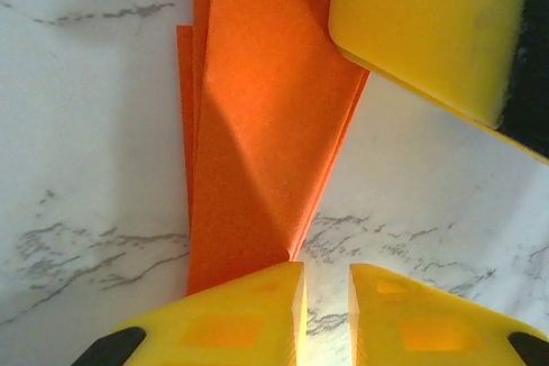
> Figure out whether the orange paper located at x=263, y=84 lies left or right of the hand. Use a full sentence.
With respect to the fingers, the orange paper located at x=263, y=84 is located on the left.
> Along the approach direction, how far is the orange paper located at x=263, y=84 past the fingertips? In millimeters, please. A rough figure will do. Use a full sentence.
Counting only the direction the gripper points, the orange paper located at x=263, y=84 is ahead of the jaw tips by 5 millimetres.
